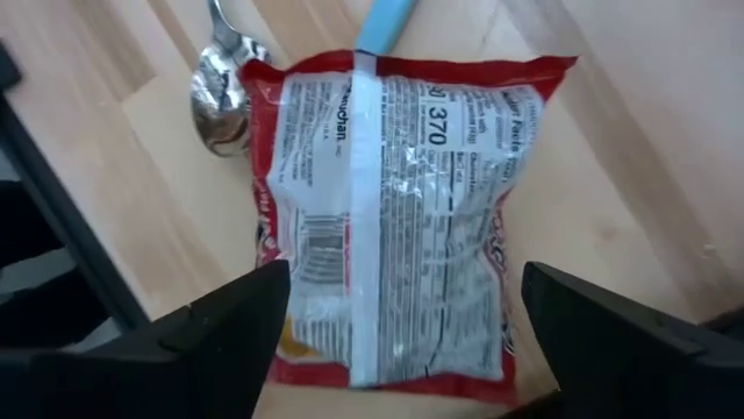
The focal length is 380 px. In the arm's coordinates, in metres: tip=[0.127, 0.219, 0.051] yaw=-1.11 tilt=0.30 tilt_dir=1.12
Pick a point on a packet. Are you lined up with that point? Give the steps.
Packet: at (393, 137)
Spot straight below the gripper: (416, 260)
Offset right in the image ≈ -0.008 m
Offset up in the image ≈ 0.041 m
Image right, in the arm's axes = (cos(yaw), sin(yaw)) = (cos(-1.11), sin(-1.11)) = (0.445, -0.896)
Image up, in the arm's axes = (-sin(yaw), cos(yaw)) = (0.896, 0.445)
Move = offset right × image right + offset up × image up = -0.008 × (0.445, -0.896) + 0.041 × (0.896, 0.445) = (0.033, 0.025) m
Target = tip + move = (0.127, 0.219) + (0.033, 0.025) = (0.160, 0.244) m
Length of the move = √(0.033² + 0.025²) = 0.041 m
Lined up (within 0.02 m)? 0.041 ≥ 0.02, so no
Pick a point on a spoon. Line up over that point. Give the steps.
Spoon: at (221, 103)
Spot straight below the gripper: (416, 260)
Offset right in the image ≈ -0.089 m
Offset up in the image ≈ 0.060 m
Image right, in the arm's axes = (cos(yaw), sin(yaw)) = (cos(-1.11), sin(-1.11)) = (0.445, -0.896)
Image up, in the arm's axes = (-sin(yaw), cos(yaw)) = (0.896, 0.445)
Move = offset right × image right + offset up × image up = -0.089 × (0.445, -0.896) + 0.060 × (0.896, 0.445) = (0.014, 0.106) m
Target = tip + move = (0.127, 0.219) + (0.014, 0.106) = (0.141, 0.325) m
Length of the move = √(0.014² + 0.106²) = 0.107 m
Lined up before moving (within 0.02 m)? 0.107 ≥ 0.02, so no
